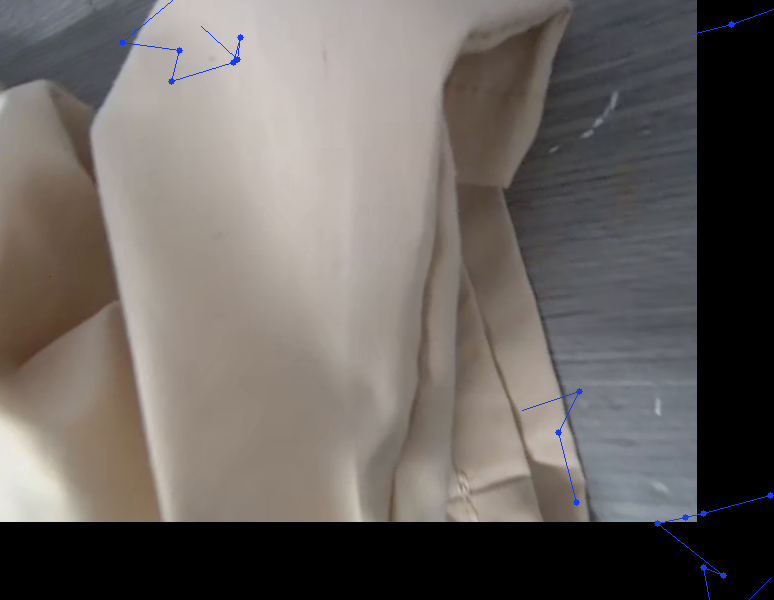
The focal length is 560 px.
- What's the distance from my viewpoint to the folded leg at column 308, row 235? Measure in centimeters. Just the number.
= 11.9
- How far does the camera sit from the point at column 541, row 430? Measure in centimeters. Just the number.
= 14.9
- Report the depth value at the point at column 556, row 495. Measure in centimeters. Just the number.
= 14.8
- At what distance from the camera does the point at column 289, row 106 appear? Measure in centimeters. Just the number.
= 12.2
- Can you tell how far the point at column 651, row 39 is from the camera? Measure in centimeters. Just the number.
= 13.3
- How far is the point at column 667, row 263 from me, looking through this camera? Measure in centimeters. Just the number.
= 13.3
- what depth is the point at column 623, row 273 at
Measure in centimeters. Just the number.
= 13.8
